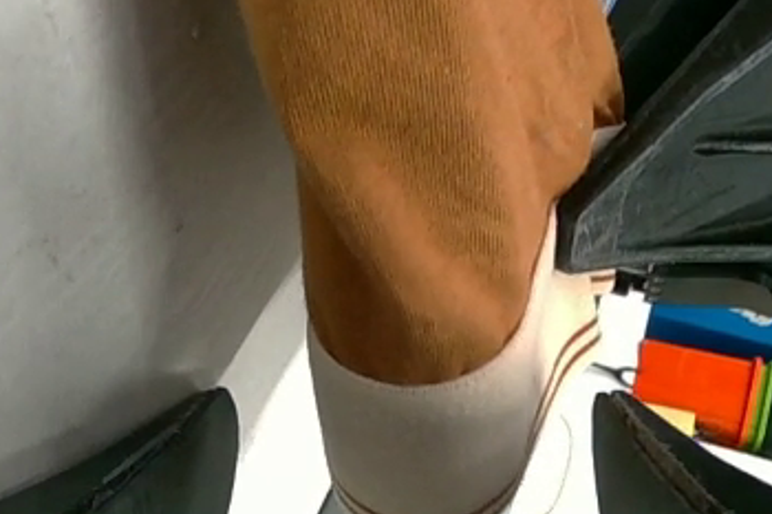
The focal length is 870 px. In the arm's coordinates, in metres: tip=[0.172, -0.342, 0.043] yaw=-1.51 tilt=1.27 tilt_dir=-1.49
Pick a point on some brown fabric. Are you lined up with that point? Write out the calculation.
Brown fabric: pixel (435, 54)
Going straight down, the gripper lands at: (240, 357)
Gap right in the picture ~ 0.000 m
Gap up in the picture ~ 0.070 m
Picture right, in the arm's axes = (cos(yaw), sin(yaw)) = (cos(-1.51), sin(-1.51)) = (0.061, -0.998)
Picture up, in the arm's axes = (-sin(yaw), cos(yaw)) = (0.998, 0.061)
Move = gap right * picture right + gap up * picture up = 0.000 * (0.061, -0.998) + 0.070 * (0.998, 0.061) = (0.070, 0.004) m
Goal = tip + move = (0.172, -0.342) + (0.070, 0.004) = (0.242, -0.338) m
Length of the move = sqrt(0.070**2 + 0.004**2) = 0.070 m
Lined up (within 0.02 m)? 0.070 >= 0.02, so no
